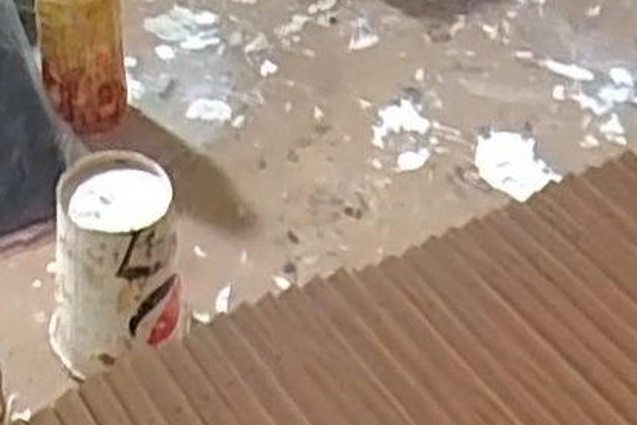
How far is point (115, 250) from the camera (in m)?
0.531
